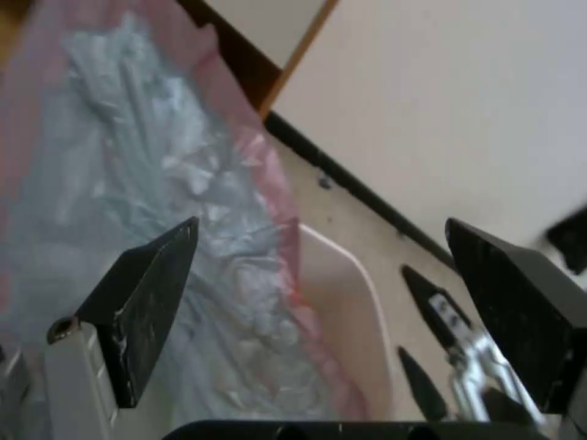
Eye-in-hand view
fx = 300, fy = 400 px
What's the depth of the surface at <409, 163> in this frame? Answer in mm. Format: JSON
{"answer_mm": 1030}
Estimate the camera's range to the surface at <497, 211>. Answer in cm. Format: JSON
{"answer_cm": 124.4}
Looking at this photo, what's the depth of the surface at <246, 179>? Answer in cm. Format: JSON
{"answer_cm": 24.6}
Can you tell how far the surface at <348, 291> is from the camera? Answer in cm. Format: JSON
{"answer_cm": 34.1}
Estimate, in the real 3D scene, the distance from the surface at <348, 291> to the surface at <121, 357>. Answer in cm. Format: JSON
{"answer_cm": 29.1}
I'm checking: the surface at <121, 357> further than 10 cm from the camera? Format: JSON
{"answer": false}
